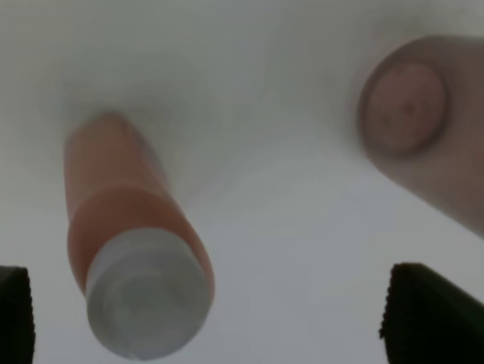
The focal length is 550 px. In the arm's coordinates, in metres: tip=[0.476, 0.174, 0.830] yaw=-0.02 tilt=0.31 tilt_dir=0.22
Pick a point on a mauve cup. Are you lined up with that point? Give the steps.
Mauve cup: pixel (411, 117)
Going straight down, the gripper lands at: (212, 282)
Gap right in the image ≈ 0.101 m
Gap up in the image ≈ 0.011 m
Image right, in the arm's axes = (cos(yaw), sin(yaw)) = (cos(-0.02), sin(-0.02)) = (1.000, -0.020)
Image up, in the arm's axes = (-sin(yaw), cos(yaw)) = (0.020, 1.000)
Move = gap right × image right + gap up × image up = 0.101 × (1.000, -0.020) + 0.011 × (0.020, 1.000) = (0.101, 0.009) m
New position = tip + move = (0.476, 0.174) + (0.101, 0.009) = (0.577, 0.183) m
Distance to move = √(0.101² + 0.009²) = 0.101 m
Lined up (within 0.02 m)? 0.101 ≥ 0.02, so no
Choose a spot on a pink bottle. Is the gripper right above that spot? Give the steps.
Pink bottle: pixel (119, 199)
Going straight down, the gripper lands at: (212, 282)
Gap right in the image ≈ -0.015 m
Gap up in the image ≈ 0.012 m
Image right, in the arm's axes = (cos(yaw), sin(yaw)) = (cos(-0.02), sin(-0.02)) = (1.000, -0.020)
Image up, in the arm's axes = (-sin(yaw), cos(yaw)) = (0.020, 1.000)
Move = gap right × image right + gap up × image up = -0.015 × (1.000, -0.020) + 0.012 × (0.020, 1.000) = (-0.015, 0.012) m
New position = tip + move = (0.476, 0.174) + (-0.015, 0.012) = (0.461, 0.186) m
Distance to move = √((-0.015)² + 0.012²) = 0.019 m
Lined up (within 0.02 m)? 0.019 < 0.02, so yes
